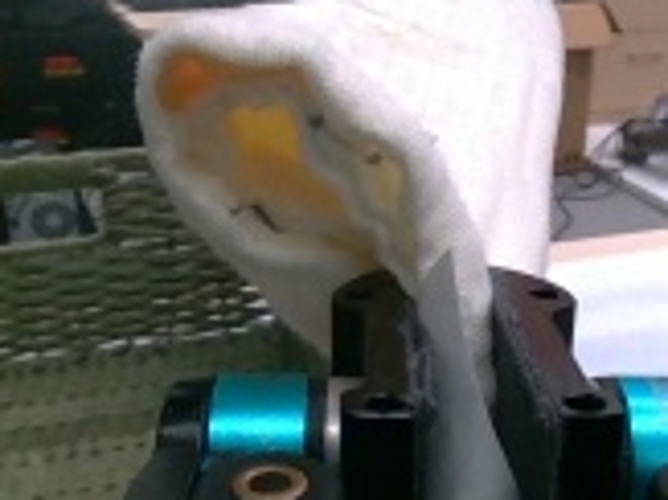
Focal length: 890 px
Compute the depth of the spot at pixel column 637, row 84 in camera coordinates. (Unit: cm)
about 321.7 centimetres
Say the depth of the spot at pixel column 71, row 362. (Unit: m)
about 0.495 metres
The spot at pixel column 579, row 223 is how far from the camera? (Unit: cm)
about 246.9 centimetres
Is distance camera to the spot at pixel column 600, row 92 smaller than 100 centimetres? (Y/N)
N
